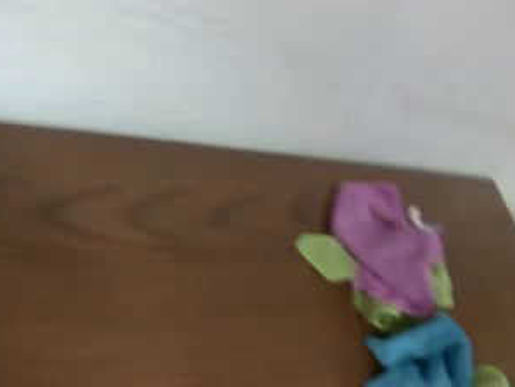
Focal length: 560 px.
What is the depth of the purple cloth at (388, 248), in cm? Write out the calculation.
Physical size ≈ 11.9 cm
Endpoints: (344, 246), (441, 251)
Apparent size = √((441 - 344)² + (251 - 246)²) = 97 px
Distance = focal length × physical size / apparent size = 560 × 11.9 / 97 = 68.7 cm
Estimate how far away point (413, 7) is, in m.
0.608
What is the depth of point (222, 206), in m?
0.677
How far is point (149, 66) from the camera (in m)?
0.585
